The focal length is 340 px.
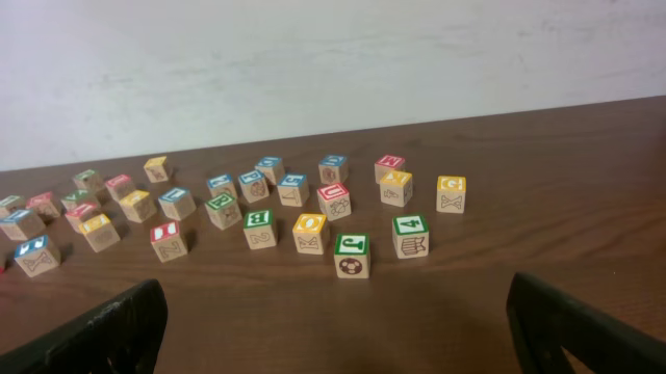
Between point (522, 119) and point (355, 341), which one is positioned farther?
point (522, 119)

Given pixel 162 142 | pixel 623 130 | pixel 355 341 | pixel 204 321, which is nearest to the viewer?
pixel 355 341

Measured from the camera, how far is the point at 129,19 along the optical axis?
53.4cm

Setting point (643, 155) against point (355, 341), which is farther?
point (643, 155)

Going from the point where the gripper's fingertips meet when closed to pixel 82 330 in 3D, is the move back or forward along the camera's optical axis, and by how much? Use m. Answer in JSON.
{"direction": "back", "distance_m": 0.028}

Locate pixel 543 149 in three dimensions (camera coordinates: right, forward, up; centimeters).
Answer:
(30.6, 47.9, 5.1)

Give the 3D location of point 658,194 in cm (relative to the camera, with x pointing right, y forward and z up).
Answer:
(35.7, 36.3, -1.1)

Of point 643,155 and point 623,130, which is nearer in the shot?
point 643,155

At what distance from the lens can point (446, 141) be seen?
53.4 centimetres

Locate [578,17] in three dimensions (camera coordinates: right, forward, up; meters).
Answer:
(0.388, 0.521, 0.262)

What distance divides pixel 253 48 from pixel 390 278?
433 mm

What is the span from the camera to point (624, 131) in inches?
19.26

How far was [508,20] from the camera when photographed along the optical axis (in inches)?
20.68

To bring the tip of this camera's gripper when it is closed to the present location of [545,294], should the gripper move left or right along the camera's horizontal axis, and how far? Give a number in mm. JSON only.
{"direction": "right", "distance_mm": 51}

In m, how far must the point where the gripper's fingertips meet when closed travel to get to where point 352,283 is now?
0.23

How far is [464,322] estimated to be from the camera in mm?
266

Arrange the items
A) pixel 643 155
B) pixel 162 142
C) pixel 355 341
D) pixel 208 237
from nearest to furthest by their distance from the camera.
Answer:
pixel 355 341
pixel 208 237
pixel 643 155
pixel 162 142

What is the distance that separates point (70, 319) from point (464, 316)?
0.36m

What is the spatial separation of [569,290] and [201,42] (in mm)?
586

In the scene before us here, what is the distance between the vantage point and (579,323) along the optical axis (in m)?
0.07

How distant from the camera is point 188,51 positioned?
0.56 meters

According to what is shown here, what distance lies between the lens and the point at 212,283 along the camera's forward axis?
1.111ft

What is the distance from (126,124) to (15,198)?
0.21 meters

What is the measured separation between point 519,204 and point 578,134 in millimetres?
221

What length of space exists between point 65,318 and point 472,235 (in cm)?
41.3

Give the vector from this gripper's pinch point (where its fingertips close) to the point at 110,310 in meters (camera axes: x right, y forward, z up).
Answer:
(-0.049, -0.020, 0.007)

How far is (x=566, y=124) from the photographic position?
0.53m
